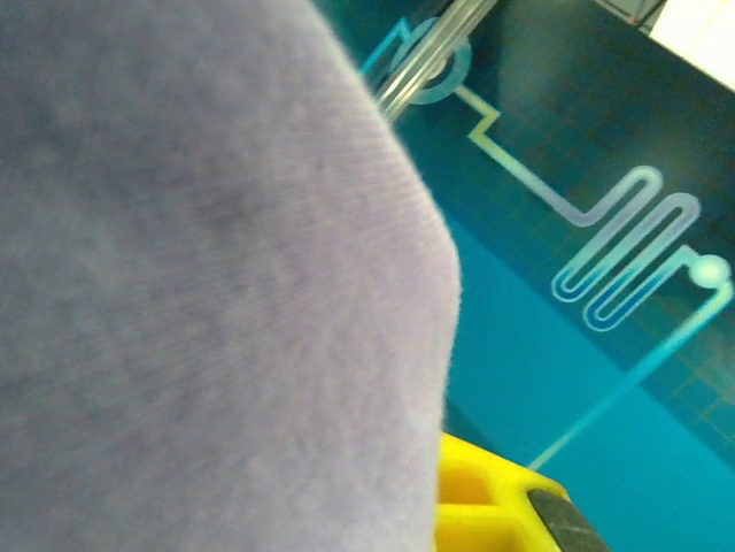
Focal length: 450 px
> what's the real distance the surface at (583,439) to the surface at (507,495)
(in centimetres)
58.8
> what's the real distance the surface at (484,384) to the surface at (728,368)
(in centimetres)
28.0
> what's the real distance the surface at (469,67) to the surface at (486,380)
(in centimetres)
43.9
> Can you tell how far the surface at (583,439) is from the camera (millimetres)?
560
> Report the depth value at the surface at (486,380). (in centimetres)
60.7
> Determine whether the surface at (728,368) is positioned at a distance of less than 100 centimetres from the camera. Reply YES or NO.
YES
